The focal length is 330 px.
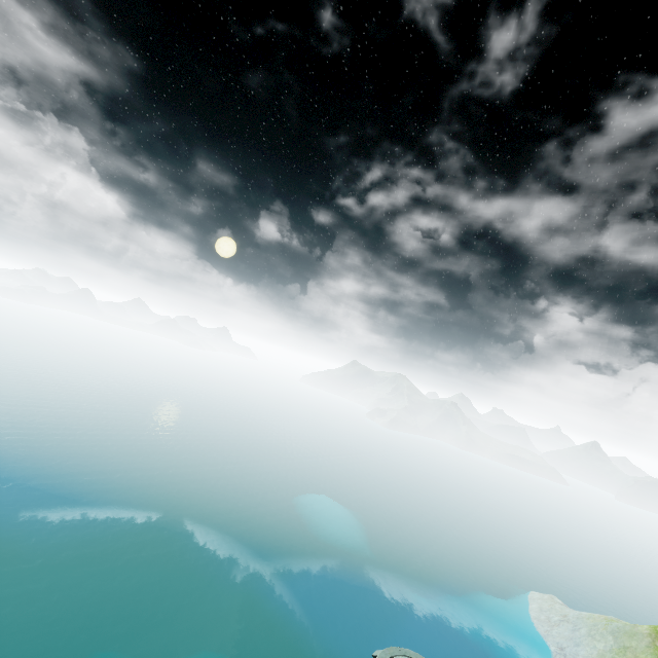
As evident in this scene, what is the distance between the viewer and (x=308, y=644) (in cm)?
5478

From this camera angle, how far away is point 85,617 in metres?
50.7

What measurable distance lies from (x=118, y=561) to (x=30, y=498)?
25691mm

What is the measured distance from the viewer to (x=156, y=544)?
6731cm

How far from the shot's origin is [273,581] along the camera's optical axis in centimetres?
6800

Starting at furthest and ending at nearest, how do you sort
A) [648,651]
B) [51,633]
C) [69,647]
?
[648,651] > [51,633] > [69,647]

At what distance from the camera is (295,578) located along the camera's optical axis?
235 ft

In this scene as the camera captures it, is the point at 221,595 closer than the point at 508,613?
Yes

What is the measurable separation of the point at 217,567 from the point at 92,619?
2261 cm

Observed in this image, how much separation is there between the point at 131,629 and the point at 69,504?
3820 centimetres

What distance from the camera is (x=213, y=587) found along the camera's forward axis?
203ft

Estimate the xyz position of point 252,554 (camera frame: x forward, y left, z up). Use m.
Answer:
(73.81, 17.18, -50.63)

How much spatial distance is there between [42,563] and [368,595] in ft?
200

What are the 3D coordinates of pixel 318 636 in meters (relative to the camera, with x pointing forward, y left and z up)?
(56.78, 1.86, -53.14)

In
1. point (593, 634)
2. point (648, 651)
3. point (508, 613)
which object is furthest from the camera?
point (508, 613)

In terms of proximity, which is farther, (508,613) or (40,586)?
(508,613)

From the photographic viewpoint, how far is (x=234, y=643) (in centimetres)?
5478

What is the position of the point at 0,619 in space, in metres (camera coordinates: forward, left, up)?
(47.19, 47.11, -41.66)

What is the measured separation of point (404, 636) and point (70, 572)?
60654mm

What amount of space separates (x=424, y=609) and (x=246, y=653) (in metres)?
35.3

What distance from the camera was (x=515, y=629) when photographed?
6372cm

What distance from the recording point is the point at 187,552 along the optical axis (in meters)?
68.7

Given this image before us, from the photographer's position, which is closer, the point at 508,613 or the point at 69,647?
the point at 69,647
